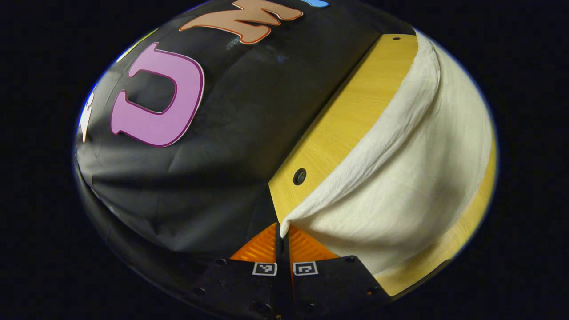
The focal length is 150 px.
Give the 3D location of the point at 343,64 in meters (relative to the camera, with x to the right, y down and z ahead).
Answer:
(0.199, -0.374, 0.334)

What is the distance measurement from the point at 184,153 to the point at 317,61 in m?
0.48

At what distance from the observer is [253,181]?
0.46 metres

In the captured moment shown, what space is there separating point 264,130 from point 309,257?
362 millimetres

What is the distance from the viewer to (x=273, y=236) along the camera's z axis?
10.3 cm

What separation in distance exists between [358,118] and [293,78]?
212 millimetres

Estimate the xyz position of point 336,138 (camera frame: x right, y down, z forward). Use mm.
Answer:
(137, -72, 347)

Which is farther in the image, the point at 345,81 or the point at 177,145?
the point at 345,81

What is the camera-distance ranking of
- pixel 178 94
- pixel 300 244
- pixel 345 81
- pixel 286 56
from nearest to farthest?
pixel 300 244 → pixel 178 94 → pixel 286 56 → pixel 345 81

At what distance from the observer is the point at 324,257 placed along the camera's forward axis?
0.07 meters

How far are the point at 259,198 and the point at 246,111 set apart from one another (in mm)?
341

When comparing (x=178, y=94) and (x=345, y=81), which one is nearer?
(x=178, y=94)

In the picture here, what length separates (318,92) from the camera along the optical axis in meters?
0.37

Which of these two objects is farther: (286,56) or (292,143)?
(292,143)

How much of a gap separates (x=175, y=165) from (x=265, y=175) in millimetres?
291

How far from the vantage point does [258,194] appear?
499mm

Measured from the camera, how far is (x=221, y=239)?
429 millimetres

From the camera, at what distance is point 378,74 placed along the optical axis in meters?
0.28

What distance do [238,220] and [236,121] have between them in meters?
0.38

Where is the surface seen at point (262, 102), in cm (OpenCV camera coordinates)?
(-5.4, -17.9, 33.7)

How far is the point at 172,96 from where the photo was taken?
0.23 m

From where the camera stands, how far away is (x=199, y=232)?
39.1cm

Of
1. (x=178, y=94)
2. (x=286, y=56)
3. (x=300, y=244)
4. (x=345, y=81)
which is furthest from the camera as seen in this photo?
(x=345, y=81)
